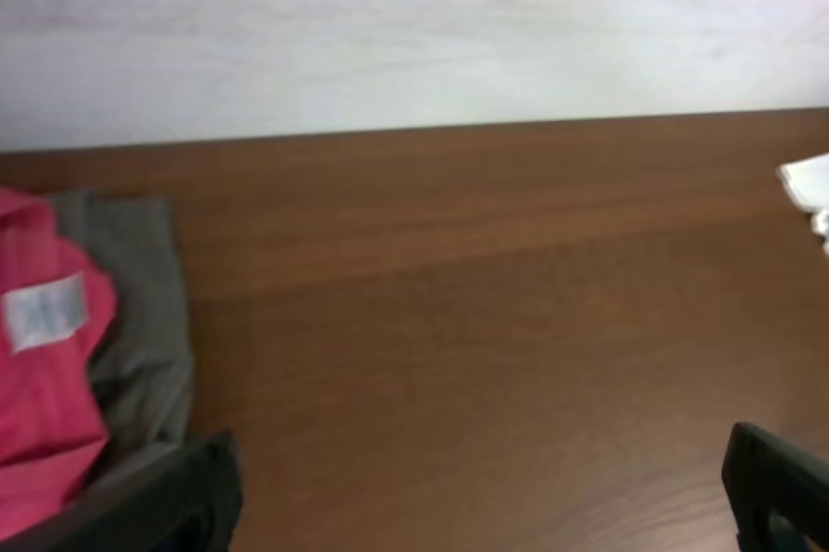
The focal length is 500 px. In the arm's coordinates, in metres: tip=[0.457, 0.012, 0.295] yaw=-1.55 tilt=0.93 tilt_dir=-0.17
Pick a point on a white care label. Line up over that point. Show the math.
White care label: pixel (43, 308)
Spot straight below the gripper: (381, 497)
Offset right in the picture ≈ -0.194 m
Offset up in the picture ≈ 0.086 m
Picture right, in the arm's axes = (cos(yaw), sin(yaw)) = (cos(-1.55), sin(-1.55)) = (0.021, -1.000)
Picture up, in the arm's axes = (-sin(yaw), cos(yaw)) = (1.000, 0.021)
Move = offset right × picture right + offset up × picture up = -0.194 × (0.021, -1.000) + 0.086 × (1.000, 0.021) = (0.082, 0.196) m
Goal = tip + move = (0.457, 0.012) + (0.082, 0.196) = (0.539, 0.208) m
Length of the move = √(0.082² + 0.196²) = 0.212 m
Lined up before the move (within 0.02 m)? 0.212 ≥ 0.02, so no
